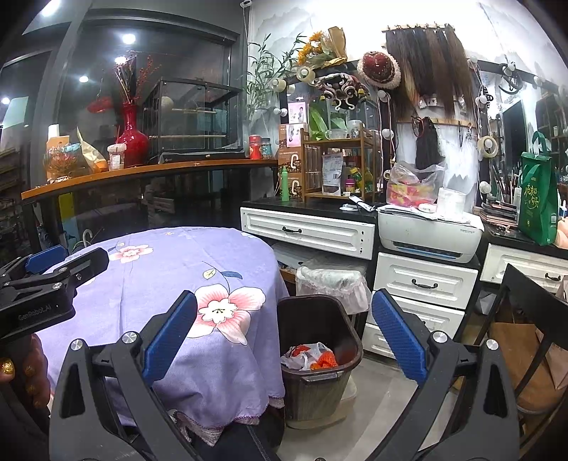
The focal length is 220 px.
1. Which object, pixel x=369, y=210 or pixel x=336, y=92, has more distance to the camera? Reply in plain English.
As for pixel x=369, y=210 and pixel x=336, y=92, the farther away is pixel x=336, y=92.
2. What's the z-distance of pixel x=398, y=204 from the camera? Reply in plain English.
The distance between the lens and pixel x=398, y=204 is 78.3 cm.
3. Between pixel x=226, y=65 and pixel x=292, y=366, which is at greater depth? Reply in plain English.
Of pixel x=226, y=65 and pixel x=292, y=366, the one with the larger depth is pixel x=226, y=65.
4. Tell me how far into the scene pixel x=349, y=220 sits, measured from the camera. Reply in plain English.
The range from the camera to pixel x=349, y=220 is 87.0 cm.
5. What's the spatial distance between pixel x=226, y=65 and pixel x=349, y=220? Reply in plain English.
Going straight from pixel x=226, y=65 to pixel x=349, y=220 covers 182.2 cm.
